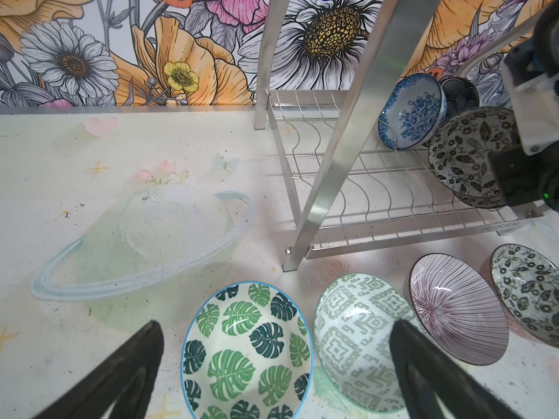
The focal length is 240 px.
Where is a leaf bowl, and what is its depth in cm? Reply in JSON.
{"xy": [247, 351], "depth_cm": 26.2}
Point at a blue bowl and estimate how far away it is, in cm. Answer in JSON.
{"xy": [411, 111], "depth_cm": 44.0}
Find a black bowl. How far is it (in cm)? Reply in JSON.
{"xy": [458, 95], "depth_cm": 42.4}
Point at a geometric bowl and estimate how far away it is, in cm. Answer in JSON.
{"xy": [355, 345], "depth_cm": 27.9}
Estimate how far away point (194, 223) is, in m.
0.339
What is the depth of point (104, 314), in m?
0.268
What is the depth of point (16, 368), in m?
0.235
